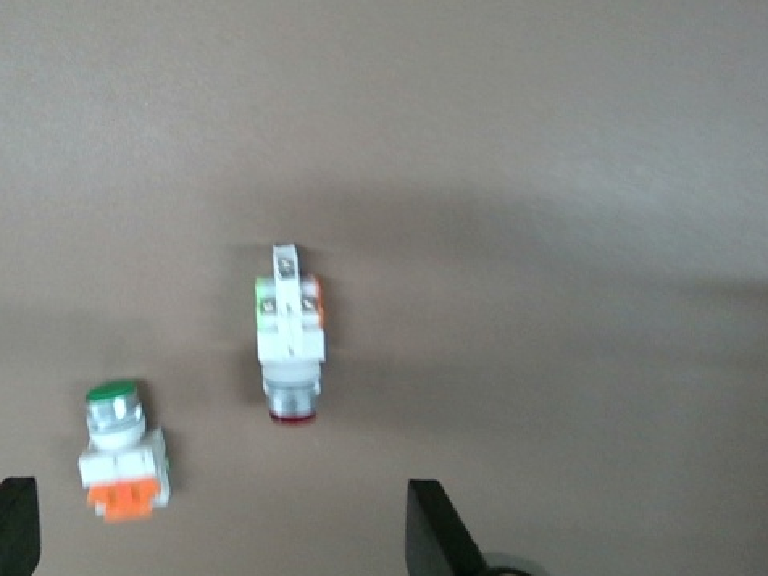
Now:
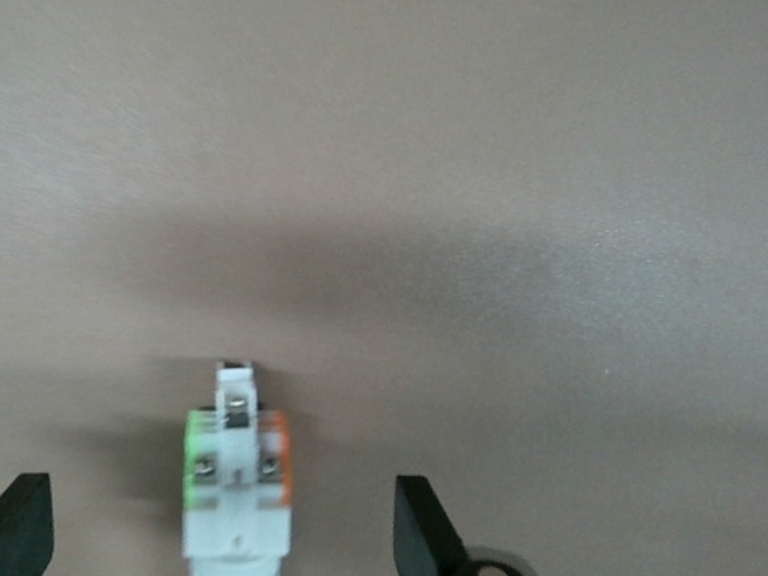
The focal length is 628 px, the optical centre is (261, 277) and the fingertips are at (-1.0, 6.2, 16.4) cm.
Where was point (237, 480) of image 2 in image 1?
[289, 312]
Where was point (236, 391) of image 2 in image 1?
[285, 257]
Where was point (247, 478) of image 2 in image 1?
[295, 311]
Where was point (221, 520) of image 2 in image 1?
[280, 337]
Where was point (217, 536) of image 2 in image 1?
[278, 348]
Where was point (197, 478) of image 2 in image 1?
[264, 312]
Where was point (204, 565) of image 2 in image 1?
[271, 368]
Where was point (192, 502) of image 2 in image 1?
[261, 327]
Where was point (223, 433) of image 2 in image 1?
[278, 283]
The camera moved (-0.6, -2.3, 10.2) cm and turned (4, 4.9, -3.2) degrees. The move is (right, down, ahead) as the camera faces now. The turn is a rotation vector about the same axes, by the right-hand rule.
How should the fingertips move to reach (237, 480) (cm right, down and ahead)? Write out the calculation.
In image 1: (289, 312)
Lens distortion: small
Corrected for the turn = (289, 312) rotated by (-4, -4.9, 3.2) degrees = (232, 356)
Parallax in y = 356 - 480 = -124 px
Pixels from centre = 356 - 277 = 79 px
Depth = (focal length * move down - pixels from centre * move ahead) / parallax = (628 * (-2.3) - 79 * 10.2) / (-124) = (-1444.4 - 805.8) / (-124) = -2250.2 / (-124) = 18.1 cm
Right of the camera = (x - centre x) * depth / focal length = (237 - 261) * 18.1 / 628 = -0.7 cm
Down from the camera = (y - centre y) * depth / focal length = (480 - 277) * 18.1 / 628 = 5.9 cm
From the fingertips = (right, down, depth) - fingertips = (-0.7, 5.9, 18.1) - (-1.0, 6.2, 16.4) = (0.3, -0.3, 1.7) cm
Is that point where the fingertips would close? no
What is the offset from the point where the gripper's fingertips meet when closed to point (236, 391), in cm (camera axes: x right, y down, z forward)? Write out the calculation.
In image 1: (285, 257)
Lens distortion: small
Corrected for the turn = (285, 257) rotated by (-4, -4.9, 3.2) degrees = (231, 301)
Parallax in y = 301 - 391 = -90 px
Pixels from centre = 301 - 277 = 24 px
Depth = (focal length * move down - pixels from centre * move ahead) / parallax = (628 * (-2.3) - 24 * 10.2) / (-90) = (-1444.4 - 244.8) / (-90) = -1689.2 / (-90) = 18.8 cm
Right of the camera = (x - centre x) * depth / focal length = (236 - 261) * 18.8 / 628 = -0.7 cm
Down from the camera = (y - centre y) * depth / focal length = (391 - 277) * 18.8 / 628 = 3.4 cm
From the fingertips = (right, down, depth) - fingertips = (-0.7, 3.4, 18.8) - (-1.0, 6.2, 16.4) = (0.3, -2.8, 2.4) cm
Is that point where the fingertips would close? no
